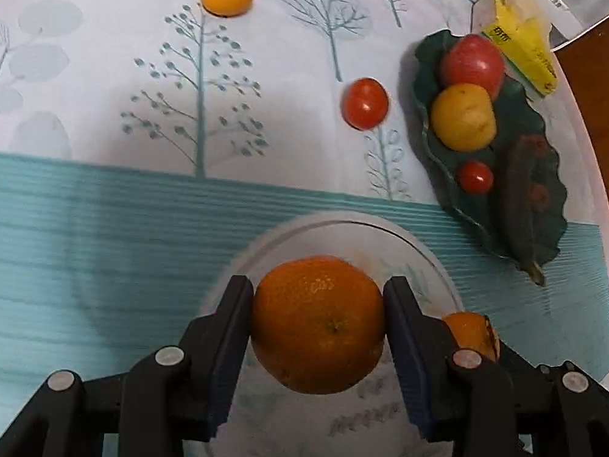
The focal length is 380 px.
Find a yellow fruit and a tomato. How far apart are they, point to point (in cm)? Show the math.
Yellow fruit: pixel (461, 113), depth ≈ 25.8 cm
Tomato: pixel (363, 102), depth ≈ 23.7 cm
Offset across the image ≈ 7.7 cm
Depth offset = 25.8 - 23.7 = 2.1 cm
Straight-line distance = sqrt(offset across the image^2 + depth offset^2) = sqrt(7.7^2 + 2.1^2) = 8.0 cm
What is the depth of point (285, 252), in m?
0.201
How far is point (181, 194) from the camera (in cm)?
18.2
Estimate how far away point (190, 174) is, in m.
0.188
